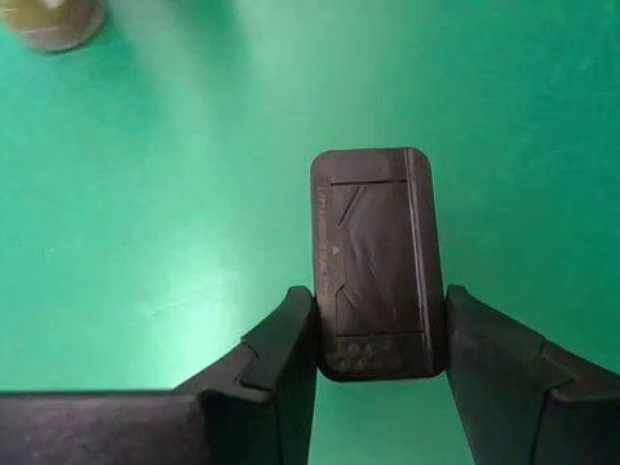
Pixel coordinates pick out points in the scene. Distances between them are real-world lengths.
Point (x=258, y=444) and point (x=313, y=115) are 170 millimetres apart.
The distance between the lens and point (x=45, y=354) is 182 millimetres.
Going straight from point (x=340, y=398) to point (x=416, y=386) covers 32 millimetres.
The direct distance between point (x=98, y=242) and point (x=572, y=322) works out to 212 millimetres.
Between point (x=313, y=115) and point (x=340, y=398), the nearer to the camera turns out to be point (x=340, y=398).
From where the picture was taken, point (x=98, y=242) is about 192 millimetres away.
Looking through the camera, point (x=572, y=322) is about 172 millimetres away.
